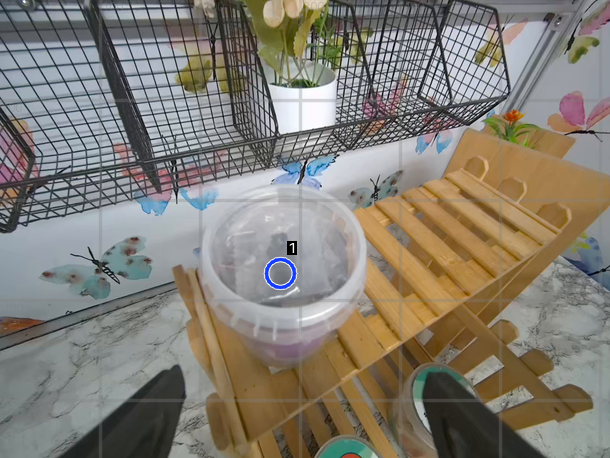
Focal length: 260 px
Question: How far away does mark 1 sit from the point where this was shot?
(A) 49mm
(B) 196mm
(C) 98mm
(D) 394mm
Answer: (C)

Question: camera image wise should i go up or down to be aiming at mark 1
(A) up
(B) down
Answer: (A)

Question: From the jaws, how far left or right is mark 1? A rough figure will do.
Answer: 8mm to the left

